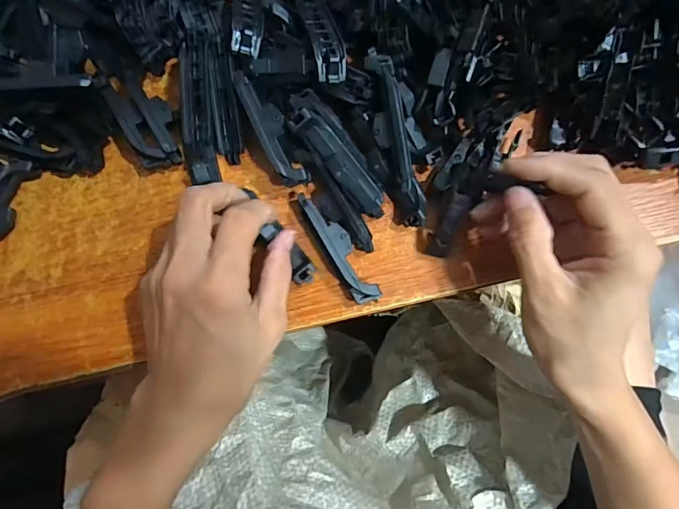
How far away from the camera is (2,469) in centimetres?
89.8

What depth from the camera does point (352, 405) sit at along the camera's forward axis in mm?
496

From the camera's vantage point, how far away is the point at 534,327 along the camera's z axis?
8.73 inches

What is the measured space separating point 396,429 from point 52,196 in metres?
0.321

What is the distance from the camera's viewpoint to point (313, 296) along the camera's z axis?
272 mm

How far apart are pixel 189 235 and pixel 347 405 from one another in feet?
1.114

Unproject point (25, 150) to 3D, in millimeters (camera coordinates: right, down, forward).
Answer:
(-192, -64, 277)

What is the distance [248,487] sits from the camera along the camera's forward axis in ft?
1.024

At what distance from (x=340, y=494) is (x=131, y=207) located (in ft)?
0.843

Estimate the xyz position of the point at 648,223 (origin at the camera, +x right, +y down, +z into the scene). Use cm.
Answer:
(18.5, -1.9, 27.2)

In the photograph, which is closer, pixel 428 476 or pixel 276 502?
pixel 276 502

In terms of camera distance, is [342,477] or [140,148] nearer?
[140,148]

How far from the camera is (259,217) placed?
230mm

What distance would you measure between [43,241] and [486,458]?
351mm

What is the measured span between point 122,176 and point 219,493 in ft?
0.740

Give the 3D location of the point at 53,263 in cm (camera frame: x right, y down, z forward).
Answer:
(-17.7, 0.5, 28.1)

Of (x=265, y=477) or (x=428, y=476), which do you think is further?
(x=428, y=476)

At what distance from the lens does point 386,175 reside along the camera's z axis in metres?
0.260

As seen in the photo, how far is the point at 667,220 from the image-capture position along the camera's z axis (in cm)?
27.3

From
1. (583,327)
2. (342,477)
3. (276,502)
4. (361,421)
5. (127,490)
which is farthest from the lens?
(361,421)

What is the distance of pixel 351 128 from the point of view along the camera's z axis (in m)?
0.267

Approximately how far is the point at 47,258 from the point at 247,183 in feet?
0.433

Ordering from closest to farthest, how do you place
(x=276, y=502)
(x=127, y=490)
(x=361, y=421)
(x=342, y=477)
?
(x=127, y=490) → (x=276, y=502) → (x=342, y=477) → (x=361, y=421)
